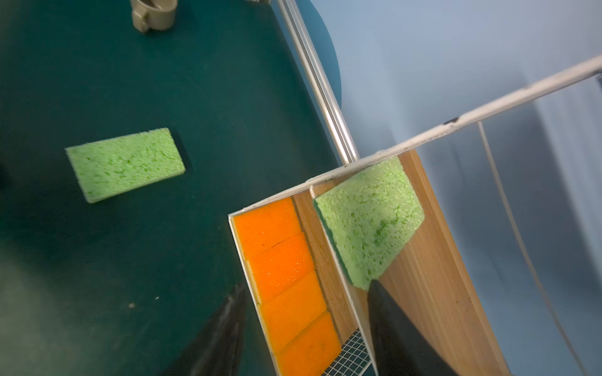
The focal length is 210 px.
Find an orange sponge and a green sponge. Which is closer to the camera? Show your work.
Orange sponge: at (289, 312), depth ≈ 35.2 cm
Green sponge: at (116, 165), depth ≈ 28.8 cm
Compare the depths: 28.8 < 35.2
Closer: green sponge
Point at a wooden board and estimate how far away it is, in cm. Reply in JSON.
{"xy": [425, 279], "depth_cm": 21.7}
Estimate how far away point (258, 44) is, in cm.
51.0
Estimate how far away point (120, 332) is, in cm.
26.4
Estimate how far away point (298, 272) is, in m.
0.380
